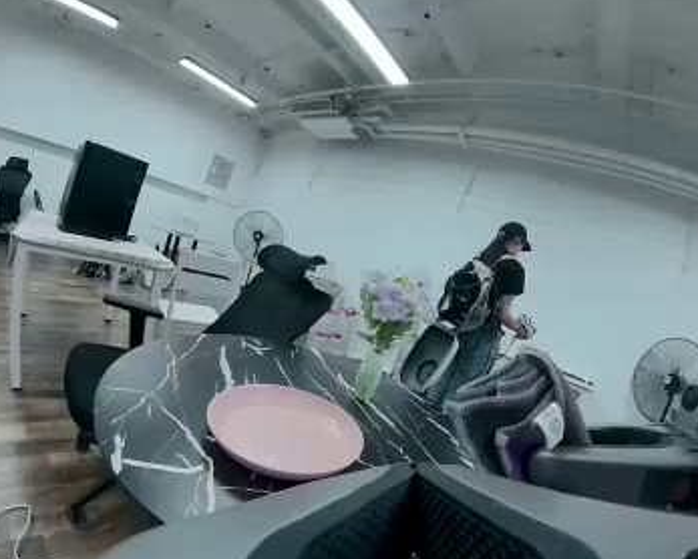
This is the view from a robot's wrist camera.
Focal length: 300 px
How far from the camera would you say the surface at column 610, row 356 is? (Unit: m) 2.054
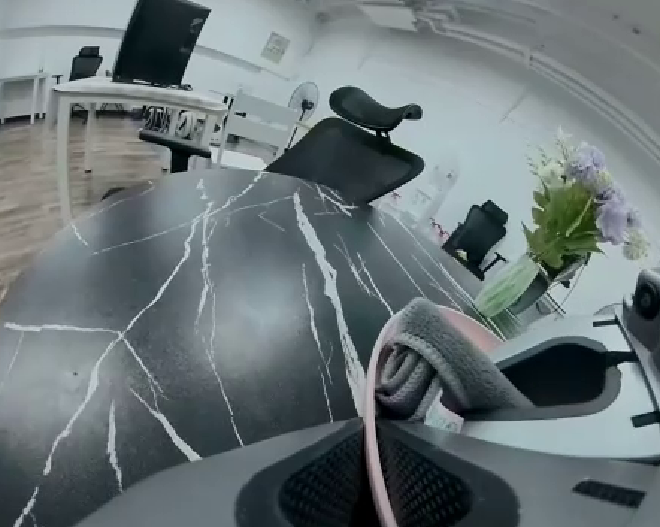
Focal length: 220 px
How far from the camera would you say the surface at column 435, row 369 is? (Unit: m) 0.079
